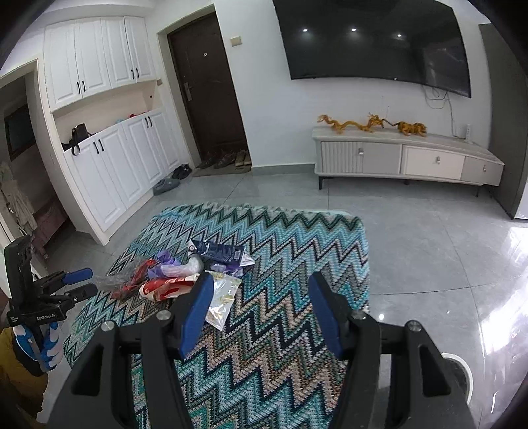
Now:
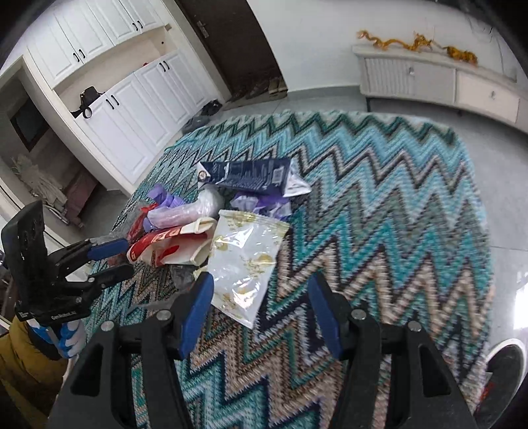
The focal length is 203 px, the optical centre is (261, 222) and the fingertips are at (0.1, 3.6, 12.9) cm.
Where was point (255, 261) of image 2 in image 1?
[224, 297]
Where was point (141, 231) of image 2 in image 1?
[141, 277]
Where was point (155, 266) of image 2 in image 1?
[157, 300]
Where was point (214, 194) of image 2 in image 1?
[199, 260]
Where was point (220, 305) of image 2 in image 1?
[206, 317]
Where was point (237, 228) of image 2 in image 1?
[215, 280]
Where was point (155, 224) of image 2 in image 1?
[164, 274]
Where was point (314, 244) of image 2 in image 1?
[254, 290]
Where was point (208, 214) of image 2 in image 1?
[196, 272]
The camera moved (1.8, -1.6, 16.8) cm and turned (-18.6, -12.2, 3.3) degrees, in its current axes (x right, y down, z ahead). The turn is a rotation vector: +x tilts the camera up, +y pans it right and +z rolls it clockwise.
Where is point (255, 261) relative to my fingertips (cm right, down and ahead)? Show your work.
In image 1: (224, 297)
Lens distortion: too large to triangulate
Depth by eye ≈ 16.3 cm
Right of the camera = (x - centre x) × depth / focal length = (255 - 261) × 16.3 / 203 = -0.5 cm
Down from the camera = (y - centre y) × depth / focal length = (261 - 222) × 16.3 / 203 = 3.1 cm
Offset = (right, down, depth) - fingertips = (-0.5, 3.1, 16.3) - (0.1, 3.6, 12.9) = (-0.6, -0.5, 3.4) cm
Between the fingers? no
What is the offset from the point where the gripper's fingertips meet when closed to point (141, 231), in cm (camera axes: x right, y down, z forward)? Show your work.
In image 1: (141, 277)
Lens distortion: too large to triangulate
Depth by eye ≈ 28.2 cm
Right of the camera ≈ -19.1 cm
Down from the camera ≈ 1.5 cm
Offset = (right, down, depth) - fingertips = (-19.1, 1.5, 28.2) - (0.1, 3.6, 12.9) = (-19.2, -2.1, 15.3) cm
Between the fingers? no
